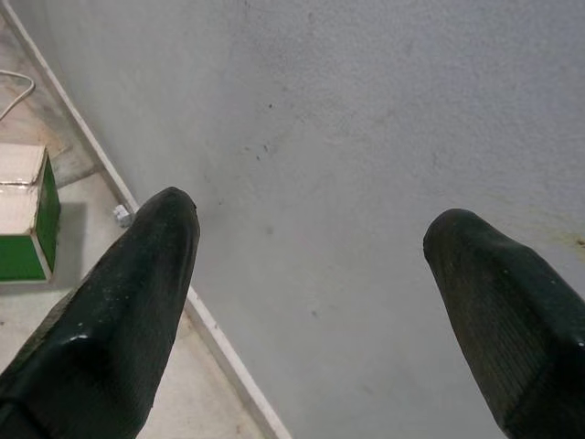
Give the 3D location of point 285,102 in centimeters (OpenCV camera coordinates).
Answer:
(-0.4, -8.7, 28.6)

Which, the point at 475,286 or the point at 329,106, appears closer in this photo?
the point at 475,286

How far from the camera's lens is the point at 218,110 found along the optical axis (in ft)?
1.203

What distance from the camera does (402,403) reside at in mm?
314

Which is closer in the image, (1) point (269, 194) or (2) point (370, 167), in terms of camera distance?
(2) point (370, 167)

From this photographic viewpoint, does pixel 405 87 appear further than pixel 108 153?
No

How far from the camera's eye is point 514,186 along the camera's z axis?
0.179 meters

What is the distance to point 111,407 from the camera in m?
0.061

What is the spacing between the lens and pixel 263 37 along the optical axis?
0.277 metres

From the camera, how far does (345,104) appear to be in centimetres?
24.0

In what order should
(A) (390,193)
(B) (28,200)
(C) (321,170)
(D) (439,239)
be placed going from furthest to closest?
(B) (28,200)
(C) (321,170)
(A) (390,193)
(D) (439,239)

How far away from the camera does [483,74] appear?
0.170 m

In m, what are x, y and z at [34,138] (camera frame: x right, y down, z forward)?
(-0.663, -0.199, 0.954)

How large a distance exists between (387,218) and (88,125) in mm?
873

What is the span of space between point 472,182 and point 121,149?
0.700 m

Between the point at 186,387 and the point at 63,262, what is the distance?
389 mm

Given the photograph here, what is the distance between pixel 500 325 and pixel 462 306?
0.050 ft

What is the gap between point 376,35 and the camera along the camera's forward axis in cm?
20.5

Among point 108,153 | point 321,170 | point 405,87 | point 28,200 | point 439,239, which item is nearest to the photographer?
point 439,239

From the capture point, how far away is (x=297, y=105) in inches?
10.92

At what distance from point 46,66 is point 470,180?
1156 mm

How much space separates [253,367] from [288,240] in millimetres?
333

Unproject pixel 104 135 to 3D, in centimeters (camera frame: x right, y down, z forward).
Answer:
(-40.2, -17.2, 79.6)
